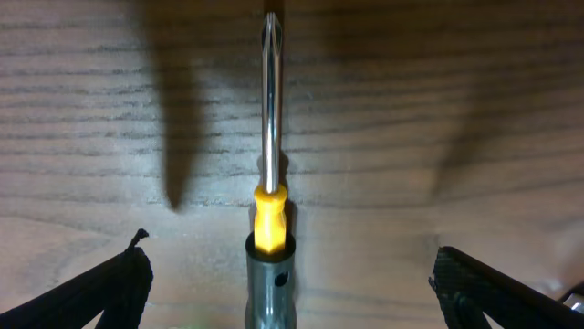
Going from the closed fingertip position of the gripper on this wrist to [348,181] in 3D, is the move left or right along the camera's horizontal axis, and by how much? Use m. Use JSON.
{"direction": "right", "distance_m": 0.021}

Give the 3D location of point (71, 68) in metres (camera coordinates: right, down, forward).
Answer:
(-0.059, -0.026, 0.080)

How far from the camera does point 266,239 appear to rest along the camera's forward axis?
99 millimetres

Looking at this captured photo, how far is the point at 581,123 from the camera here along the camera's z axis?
0.092 metres

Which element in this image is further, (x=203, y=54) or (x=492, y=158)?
(x=492, y=158)

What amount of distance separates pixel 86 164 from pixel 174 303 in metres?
0.084

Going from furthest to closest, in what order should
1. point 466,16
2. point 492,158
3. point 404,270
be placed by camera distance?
point 404,270
point 492,158
point 466,16

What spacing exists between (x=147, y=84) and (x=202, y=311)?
11.7cm

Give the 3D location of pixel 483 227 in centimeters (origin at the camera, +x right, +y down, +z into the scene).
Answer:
(7.7, 2.6, 11.7)

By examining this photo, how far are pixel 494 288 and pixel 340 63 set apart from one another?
0.066 meters

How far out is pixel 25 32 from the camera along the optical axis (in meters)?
0.074

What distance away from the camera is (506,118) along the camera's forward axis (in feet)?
0.296

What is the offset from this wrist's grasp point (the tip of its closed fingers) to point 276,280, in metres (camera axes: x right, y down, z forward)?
(-0.004, 0.007, 0.012)

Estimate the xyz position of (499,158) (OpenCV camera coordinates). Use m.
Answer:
(0.071, -0.002, 0.099)

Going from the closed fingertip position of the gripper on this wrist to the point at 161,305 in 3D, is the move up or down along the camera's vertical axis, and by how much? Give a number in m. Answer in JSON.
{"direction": "down", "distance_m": 0.036}

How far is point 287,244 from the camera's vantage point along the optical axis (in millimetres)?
106

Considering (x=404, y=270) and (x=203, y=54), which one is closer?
(x=203, y=54)

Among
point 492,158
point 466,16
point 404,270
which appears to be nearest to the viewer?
point 466,16

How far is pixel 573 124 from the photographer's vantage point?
92mm

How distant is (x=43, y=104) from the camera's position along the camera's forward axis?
0.280 feet

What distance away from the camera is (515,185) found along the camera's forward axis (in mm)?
105

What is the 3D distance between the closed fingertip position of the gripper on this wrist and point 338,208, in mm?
30

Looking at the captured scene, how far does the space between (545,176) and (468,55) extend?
5.9cm

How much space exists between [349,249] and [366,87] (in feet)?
0.229

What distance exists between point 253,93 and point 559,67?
0.086 metres

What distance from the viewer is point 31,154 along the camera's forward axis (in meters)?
0.095

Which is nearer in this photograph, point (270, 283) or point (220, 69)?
point (220, 69)
